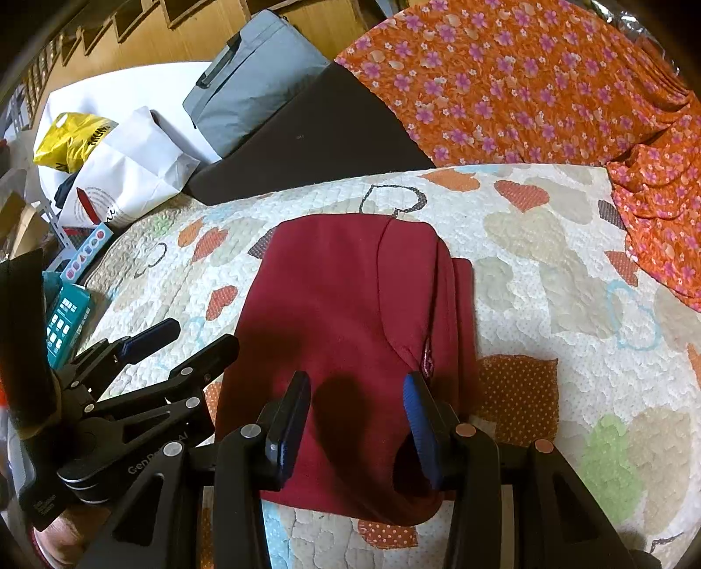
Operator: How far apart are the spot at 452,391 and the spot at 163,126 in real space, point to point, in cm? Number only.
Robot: 103.7
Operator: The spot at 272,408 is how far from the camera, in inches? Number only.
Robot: 3.3
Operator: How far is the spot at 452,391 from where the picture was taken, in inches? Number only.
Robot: 5.8
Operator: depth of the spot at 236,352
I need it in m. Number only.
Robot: 0.162
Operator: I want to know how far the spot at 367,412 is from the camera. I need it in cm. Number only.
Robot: 12.8
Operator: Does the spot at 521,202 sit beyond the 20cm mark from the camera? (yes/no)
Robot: yes
